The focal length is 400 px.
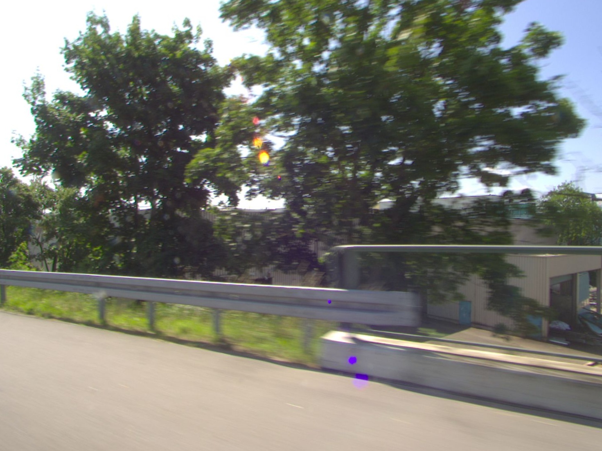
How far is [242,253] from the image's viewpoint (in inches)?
404

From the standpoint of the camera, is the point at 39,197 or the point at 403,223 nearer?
the point at 403,223

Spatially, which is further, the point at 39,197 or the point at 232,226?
the point at 39,197

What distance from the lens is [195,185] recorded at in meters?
13.8

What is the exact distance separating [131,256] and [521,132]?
12.2 meters

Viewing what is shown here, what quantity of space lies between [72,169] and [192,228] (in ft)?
14.8

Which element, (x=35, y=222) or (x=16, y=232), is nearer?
(x=16, y=232)

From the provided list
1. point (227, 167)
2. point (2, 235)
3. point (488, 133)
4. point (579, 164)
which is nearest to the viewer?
point (488, 133)

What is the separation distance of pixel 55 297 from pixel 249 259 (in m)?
4.94

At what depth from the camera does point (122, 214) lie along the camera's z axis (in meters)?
14.8

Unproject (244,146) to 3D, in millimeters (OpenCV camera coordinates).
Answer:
(-1246, -1677, 8916)

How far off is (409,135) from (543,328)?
29290mm

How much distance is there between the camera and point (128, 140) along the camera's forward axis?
556 inches

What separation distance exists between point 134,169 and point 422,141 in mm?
11007

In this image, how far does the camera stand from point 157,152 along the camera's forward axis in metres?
14.9

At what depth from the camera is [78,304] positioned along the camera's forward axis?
7.83 metres

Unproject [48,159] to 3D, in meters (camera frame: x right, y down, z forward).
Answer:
(-8.37, -2.10, 13.37)

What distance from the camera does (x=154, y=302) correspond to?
5759 millimetres

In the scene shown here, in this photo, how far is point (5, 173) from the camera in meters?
19.3

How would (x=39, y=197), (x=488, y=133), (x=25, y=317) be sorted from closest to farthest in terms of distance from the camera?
1. (x=488, y=133)
2. (x=25, y=317)
3. (x=39, y=197)

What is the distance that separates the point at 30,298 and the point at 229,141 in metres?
5.63

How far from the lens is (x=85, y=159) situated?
39.7ft

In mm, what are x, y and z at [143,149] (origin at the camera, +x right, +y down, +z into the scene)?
(-5845, -2687, 14938)
